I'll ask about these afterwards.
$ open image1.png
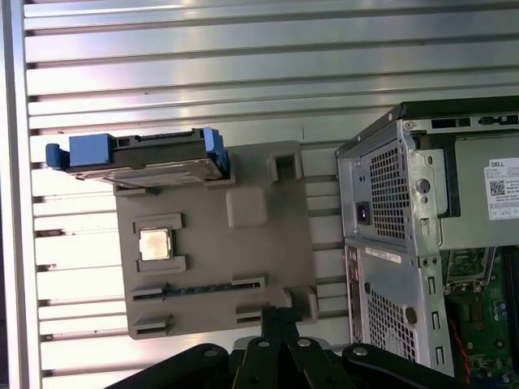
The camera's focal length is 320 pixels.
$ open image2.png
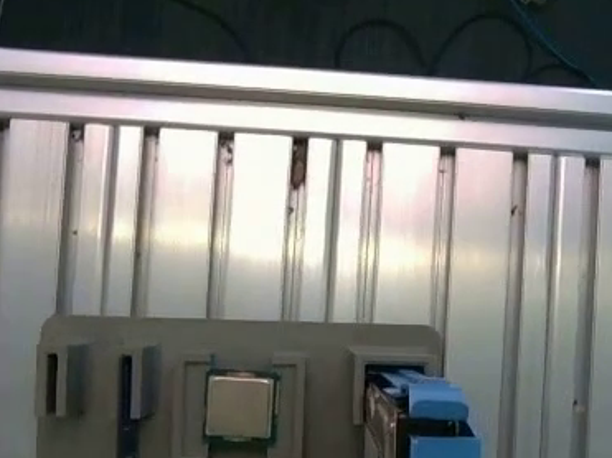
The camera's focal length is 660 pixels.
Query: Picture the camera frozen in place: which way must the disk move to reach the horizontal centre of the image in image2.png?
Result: left
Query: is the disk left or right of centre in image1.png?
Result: left
